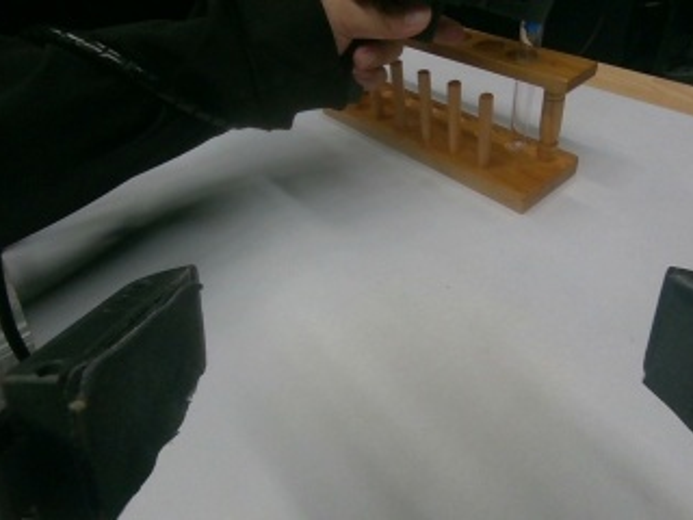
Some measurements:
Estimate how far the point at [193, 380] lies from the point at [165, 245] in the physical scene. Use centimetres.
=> Approx. 30 centimetres.
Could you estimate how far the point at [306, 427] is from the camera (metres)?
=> Approx. 0.24 metres.
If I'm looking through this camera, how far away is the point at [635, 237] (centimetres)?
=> Approx. 29 centimetres.
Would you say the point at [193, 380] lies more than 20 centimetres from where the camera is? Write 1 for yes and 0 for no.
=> 0
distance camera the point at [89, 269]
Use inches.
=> Approx. 14 inches.
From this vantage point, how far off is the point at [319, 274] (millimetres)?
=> Approx. 314 millimetres.
